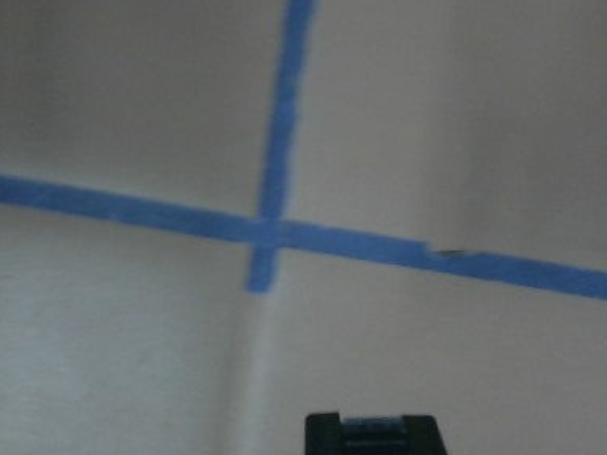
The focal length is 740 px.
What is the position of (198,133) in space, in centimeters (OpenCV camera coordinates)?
(-3.6, -3.2, 25.0)

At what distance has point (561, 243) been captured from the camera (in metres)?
0.256

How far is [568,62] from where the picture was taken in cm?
24.3

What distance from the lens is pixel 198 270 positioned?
0.850 ft

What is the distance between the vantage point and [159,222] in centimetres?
25.6

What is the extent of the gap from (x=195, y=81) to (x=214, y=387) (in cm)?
10.9

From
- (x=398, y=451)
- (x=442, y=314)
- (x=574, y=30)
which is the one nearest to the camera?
(x=398, y=451)

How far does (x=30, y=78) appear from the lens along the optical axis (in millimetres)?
246

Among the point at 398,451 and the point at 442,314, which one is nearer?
the point at 398,451

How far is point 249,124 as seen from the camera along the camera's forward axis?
24.9cm

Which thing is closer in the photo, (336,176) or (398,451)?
(398,451)

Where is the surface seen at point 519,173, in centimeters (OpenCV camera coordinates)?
(7.4, -1.8, 25.1)

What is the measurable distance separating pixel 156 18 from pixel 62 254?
3.46 inches

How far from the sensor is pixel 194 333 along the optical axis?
0.264 metres

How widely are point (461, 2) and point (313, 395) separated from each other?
0.479 feet

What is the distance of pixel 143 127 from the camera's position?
0.818 ft

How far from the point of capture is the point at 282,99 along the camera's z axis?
24.7 centimetres

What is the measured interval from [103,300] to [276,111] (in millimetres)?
90

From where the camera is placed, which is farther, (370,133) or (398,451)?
(370,133)

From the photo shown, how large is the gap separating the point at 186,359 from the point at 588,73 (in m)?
0.171

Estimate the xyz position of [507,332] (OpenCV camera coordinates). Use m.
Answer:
(0.073, 0.037, 0.262)

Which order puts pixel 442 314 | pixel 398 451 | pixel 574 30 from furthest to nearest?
pixel 442 314 → pixel 574 30 → pixel 398 451

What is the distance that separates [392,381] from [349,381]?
0.050 ft
